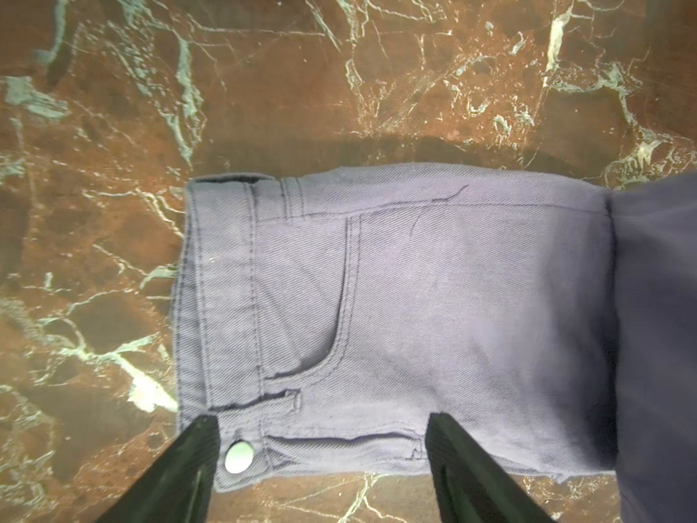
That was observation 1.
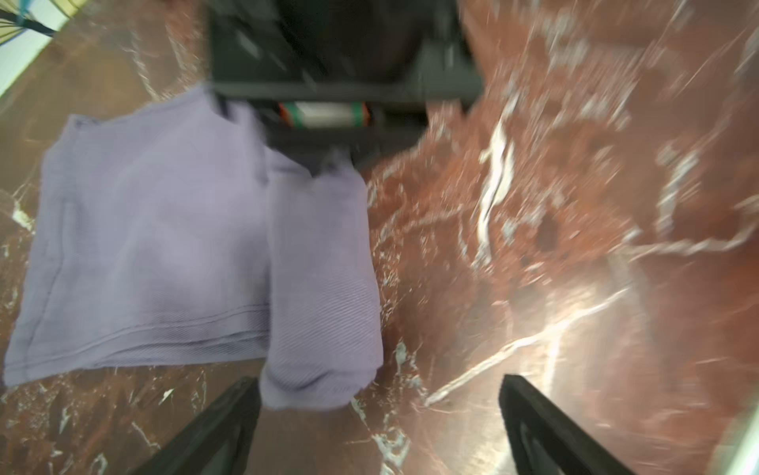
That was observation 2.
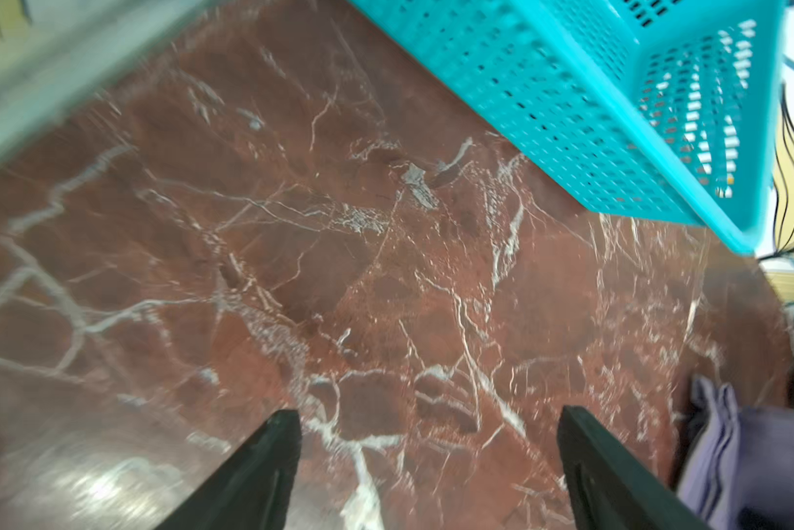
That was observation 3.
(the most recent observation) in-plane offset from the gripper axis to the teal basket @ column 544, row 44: right by 5 centimetres and up by 9 centimetres
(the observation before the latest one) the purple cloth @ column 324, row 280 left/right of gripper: left
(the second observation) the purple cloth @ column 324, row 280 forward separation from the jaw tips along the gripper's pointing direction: 6 centimetres
